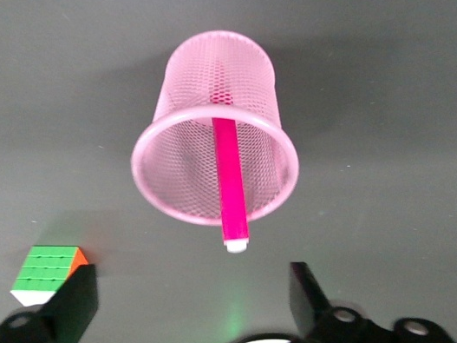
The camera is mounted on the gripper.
**Quick one: lateral offset from the jaws to the pink marker located at column 231, row 190? Round it.**
right: 0.02 m

**how far is the pink marker located at column 231, row 190 in front of gripper along the direction its pointing
Round it.**
about 0.04 m

**In the gripper frame, how far must I translate up or down so I'm aligned with the pink marker located at column 231, row 190? Round it.**
up: 0.04 m

